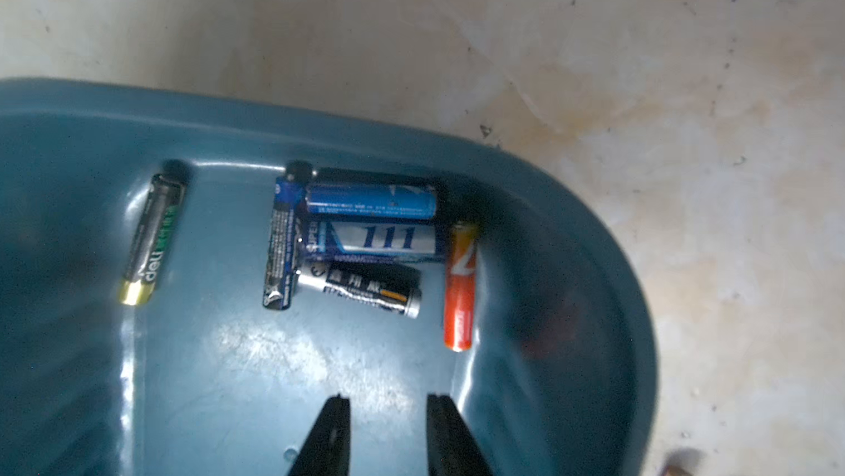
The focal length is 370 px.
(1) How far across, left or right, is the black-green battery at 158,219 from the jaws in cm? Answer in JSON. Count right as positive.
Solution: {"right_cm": -8}
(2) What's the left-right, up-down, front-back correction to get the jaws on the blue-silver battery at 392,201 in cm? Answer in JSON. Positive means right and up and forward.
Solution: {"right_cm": 0, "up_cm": 3, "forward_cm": 5}
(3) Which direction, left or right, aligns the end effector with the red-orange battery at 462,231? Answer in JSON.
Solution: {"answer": "right"}
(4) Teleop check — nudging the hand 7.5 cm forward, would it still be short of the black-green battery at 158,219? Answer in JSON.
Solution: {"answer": false}
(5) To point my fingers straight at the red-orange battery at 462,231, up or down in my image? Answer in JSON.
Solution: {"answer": "up"}
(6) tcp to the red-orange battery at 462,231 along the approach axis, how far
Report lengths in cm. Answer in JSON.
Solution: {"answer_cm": 5}
